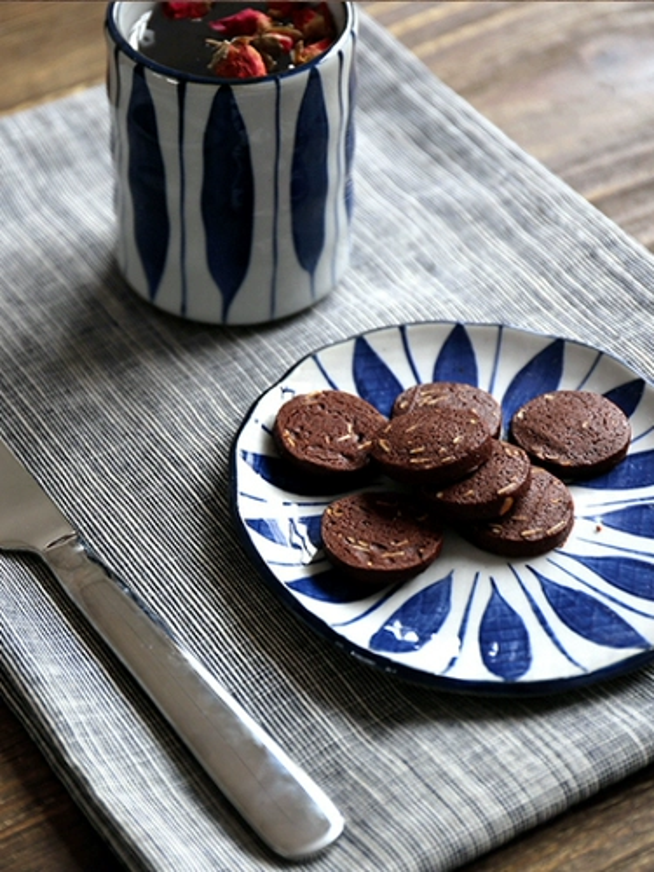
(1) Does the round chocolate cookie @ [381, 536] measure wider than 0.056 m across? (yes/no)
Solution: No.
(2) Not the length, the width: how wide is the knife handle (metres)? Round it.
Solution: That'd be about 0.02 m.
